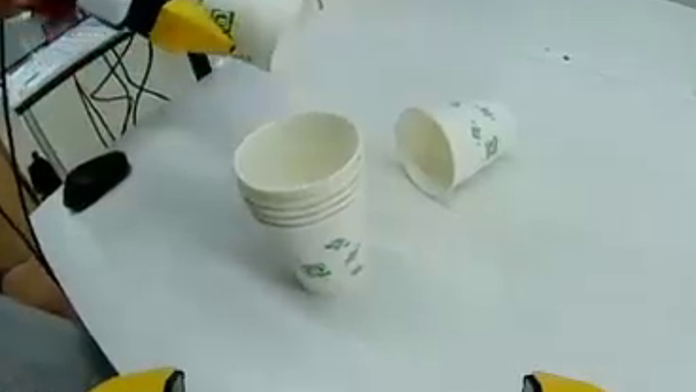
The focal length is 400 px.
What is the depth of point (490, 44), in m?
0.55
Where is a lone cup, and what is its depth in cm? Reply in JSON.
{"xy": [454, 141], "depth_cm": 29.2}
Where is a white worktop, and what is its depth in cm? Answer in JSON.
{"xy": [651, 266], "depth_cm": 22.9}
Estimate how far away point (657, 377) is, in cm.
17.0
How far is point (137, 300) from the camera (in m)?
0.28
